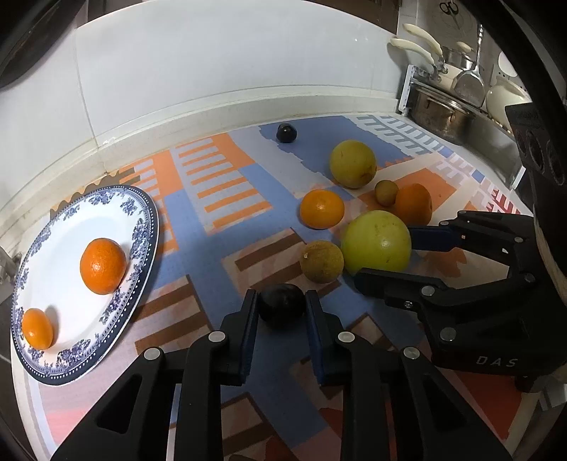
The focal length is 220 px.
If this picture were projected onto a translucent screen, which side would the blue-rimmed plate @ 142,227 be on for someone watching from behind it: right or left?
right
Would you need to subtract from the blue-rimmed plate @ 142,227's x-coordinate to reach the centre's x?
no
